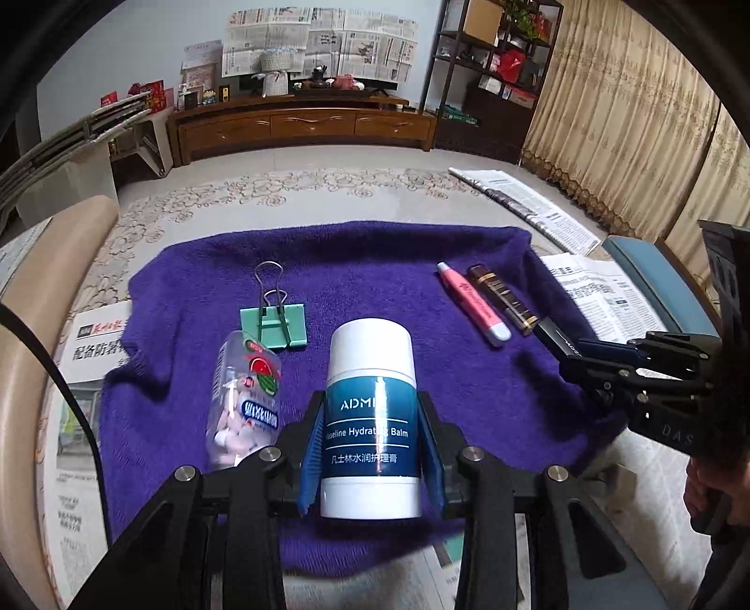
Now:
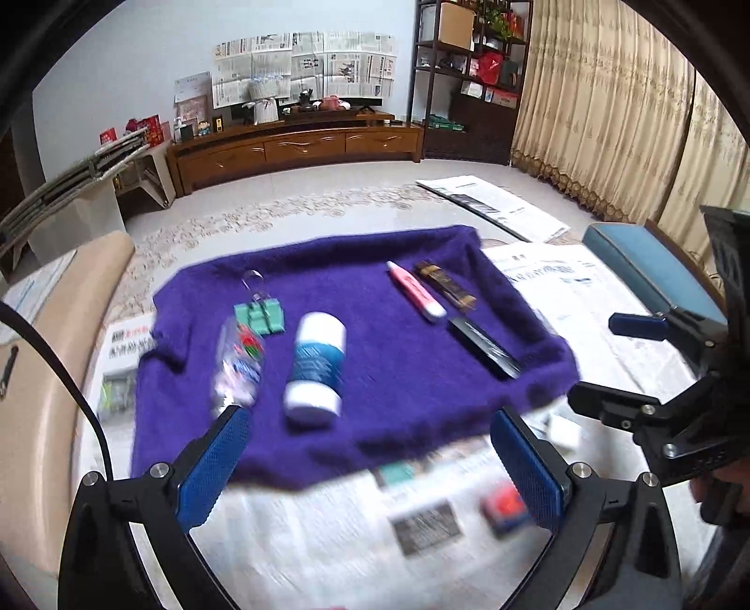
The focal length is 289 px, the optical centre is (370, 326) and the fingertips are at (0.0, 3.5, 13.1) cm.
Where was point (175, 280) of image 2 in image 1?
[159, 262]
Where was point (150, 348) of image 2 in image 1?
[121, 364]
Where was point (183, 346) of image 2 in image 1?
[166, 357]
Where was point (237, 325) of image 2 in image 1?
[245, 341]
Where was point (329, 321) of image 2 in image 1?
[393, 335]
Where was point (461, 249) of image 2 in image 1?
[519, 256]
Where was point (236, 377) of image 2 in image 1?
[243, 420]
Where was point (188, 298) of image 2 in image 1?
[175, 286]
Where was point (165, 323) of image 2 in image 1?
[141, 326]
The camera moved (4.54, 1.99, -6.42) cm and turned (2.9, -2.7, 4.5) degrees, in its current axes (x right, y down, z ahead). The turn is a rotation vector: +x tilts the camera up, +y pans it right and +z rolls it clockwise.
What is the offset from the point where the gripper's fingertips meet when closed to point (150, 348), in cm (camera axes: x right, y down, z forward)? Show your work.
In image 1: (121, 364)
Lens distortion: too large to triangulate
Depth by eye ≈ 17.4 cm
Right of the camera ≈ -16.9 cm
Down from the camera ≈ 1.7 cm
From the fingertips = (right, down, depth) - fingertips = (-16.9, 1.7, 17.4) - (0.0, 3.5, 13.1) = (-16.9, -1.8, 4.3) cm
Would closing now pinch that exact spot? no
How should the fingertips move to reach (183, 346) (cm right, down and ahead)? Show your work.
In image 1: (166, 357)
Lens distortion: too large to triangulate
Depth by eye ≈ 21.0 cm
Right of the camera ≈ -16.0 cm
Down from the camera ≈ 1.7 cm
From the fingertips = (right, down, depth) - fingertips = (-16.0, 1.7, 21.0) - (0.0, 3.5, 13.1) = (-16.0, -1.8, 7.9) cm
Would closing now pinch that exact spot? no
